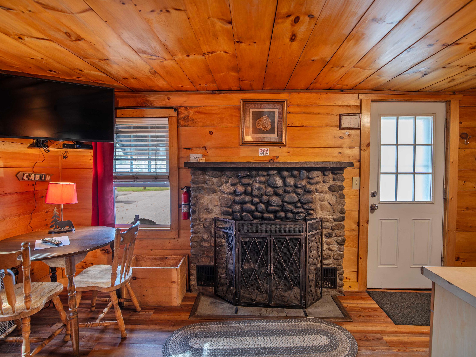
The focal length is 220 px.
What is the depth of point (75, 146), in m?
2.38
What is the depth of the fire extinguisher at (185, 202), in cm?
243.4
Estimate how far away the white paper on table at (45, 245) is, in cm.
173.4
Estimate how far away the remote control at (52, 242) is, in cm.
175.0
